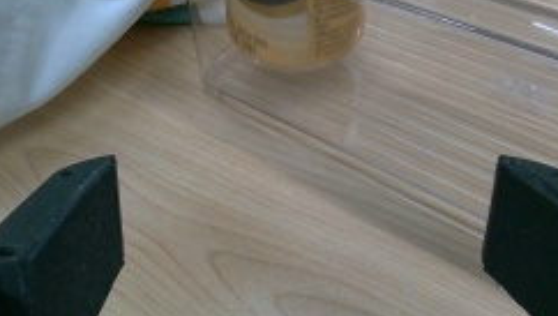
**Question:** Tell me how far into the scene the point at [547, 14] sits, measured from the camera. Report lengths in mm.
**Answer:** About 266 mm

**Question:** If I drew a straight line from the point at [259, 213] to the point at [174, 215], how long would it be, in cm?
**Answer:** About 3.3 cm

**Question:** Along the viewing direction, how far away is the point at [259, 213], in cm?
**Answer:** About 19.1 cm

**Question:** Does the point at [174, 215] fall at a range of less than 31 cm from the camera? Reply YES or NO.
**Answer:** YES

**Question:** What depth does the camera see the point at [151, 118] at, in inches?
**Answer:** About 8.8 in

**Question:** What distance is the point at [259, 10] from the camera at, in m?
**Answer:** About 0.182 m

